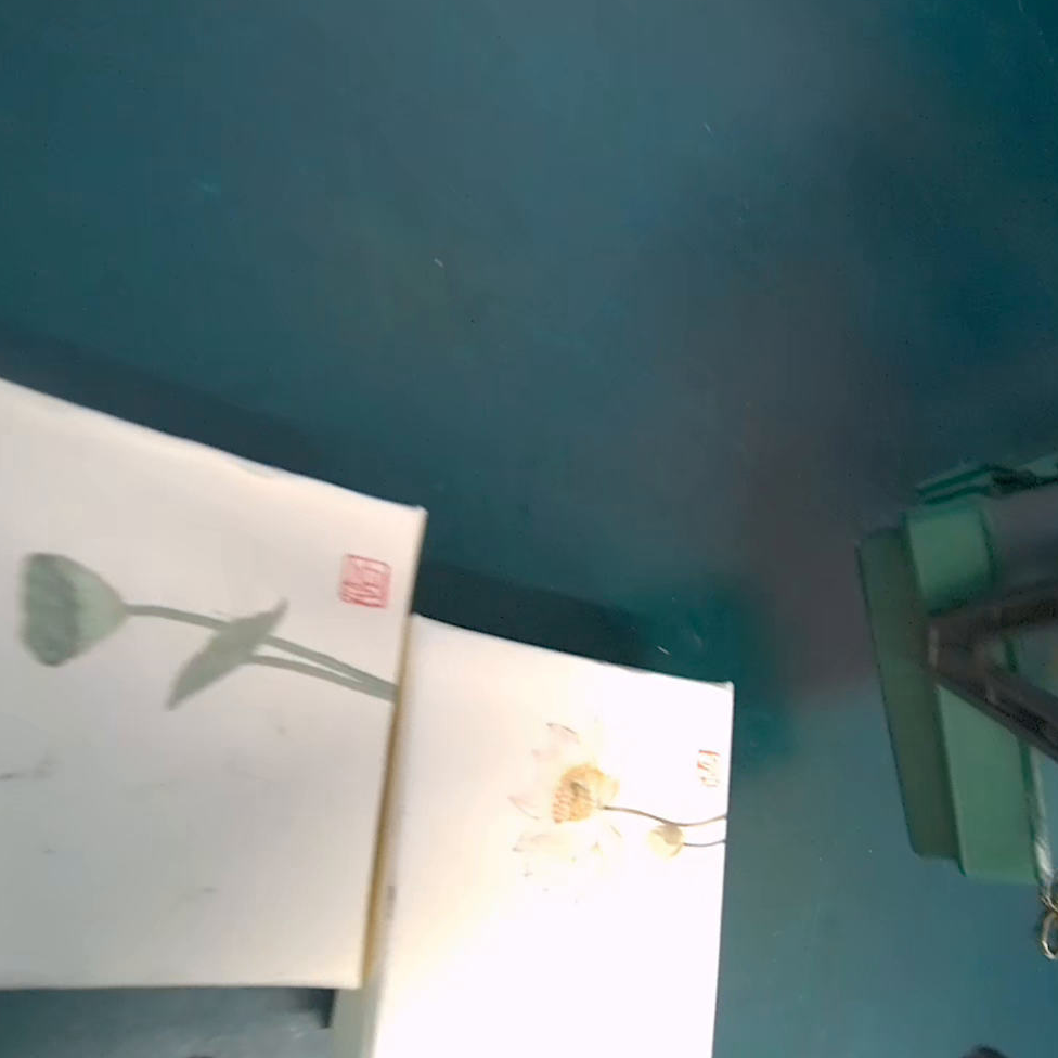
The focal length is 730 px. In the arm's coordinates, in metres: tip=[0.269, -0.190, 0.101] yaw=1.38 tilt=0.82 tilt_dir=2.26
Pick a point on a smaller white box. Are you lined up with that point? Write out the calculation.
Smaller white box: at (541, 971)
Spot straight below the gripper: (436, 954)
Offset right in the picture ≈ 0.023 m
Offset up in the picture ≈ -0.007 m
Picture right, in the arm's axes = (cos(yaw), sin(yaw)) = (cos(1.38), sin(1.38)) = (0.190, 0.982)
Picture up, in the arm's axes = (-sin(yaw), cos(yaw)) = (-0.982, 0.190)
Move = offset right × picture right + offset up × picture up = 0.023 × (0.190, 0.982) + (-0.007) × (-0.982, 0.190) = (0.011, 0.021) m
New position = tip + move = (0.269, -0.190) + (0.011, 0.021) = (0.280, -0.169) m
Length of the move = √(0.011² + 0.021²) = 0.024 m
Lined up (within 0.02 m)? 0.024 ≥ 0.02, so no
